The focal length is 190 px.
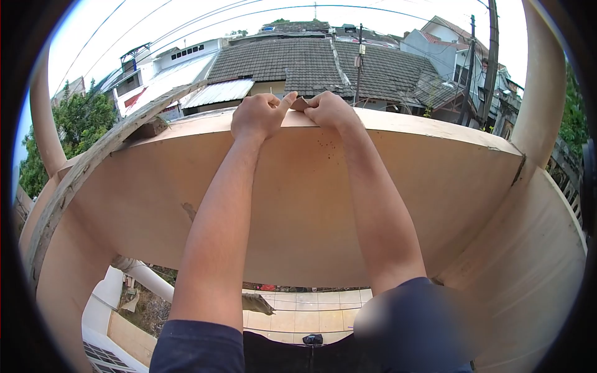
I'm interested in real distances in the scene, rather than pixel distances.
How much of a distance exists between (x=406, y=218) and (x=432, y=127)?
311mm

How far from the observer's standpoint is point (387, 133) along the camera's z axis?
36.6 centimetres

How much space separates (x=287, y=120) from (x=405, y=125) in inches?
11.18

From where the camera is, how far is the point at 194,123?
44.6 cm

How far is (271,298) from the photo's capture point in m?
3.213

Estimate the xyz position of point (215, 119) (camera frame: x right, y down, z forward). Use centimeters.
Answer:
(-23.6, -17.7, 44.2)

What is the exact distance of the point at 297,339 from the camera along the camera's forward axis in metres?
2.300

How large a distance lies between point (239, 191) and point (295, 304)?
11.391 ft

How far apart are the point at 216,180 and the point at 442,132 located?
1.700ft

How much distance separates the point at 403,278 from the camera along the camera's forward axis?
0.726 feet

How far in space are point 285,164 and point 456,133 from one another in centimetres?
46.3

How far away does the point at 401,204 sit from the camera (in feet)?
0.868

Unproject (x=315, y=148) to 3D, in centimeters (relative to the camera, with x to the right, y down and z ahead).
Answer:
(2.3, -8.2, 39.6)

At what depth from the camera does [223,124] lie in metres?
0.399

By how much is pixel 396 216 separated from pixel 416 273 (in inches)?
3.69

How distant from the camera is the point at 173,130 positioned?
16.24 inches

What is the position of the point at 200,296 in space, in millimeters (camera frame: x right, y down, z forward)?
(-110, 116, 154)

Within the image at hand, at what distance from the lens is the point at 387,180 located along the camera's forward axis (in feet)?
0.903
